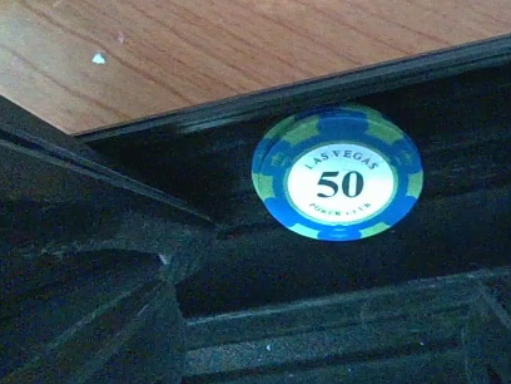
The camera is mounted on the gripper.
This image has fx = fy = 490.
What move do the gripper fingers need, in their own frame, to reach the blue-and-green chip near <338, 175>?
0.3 cm right / 1.1 cm up / 3.0 cm forward

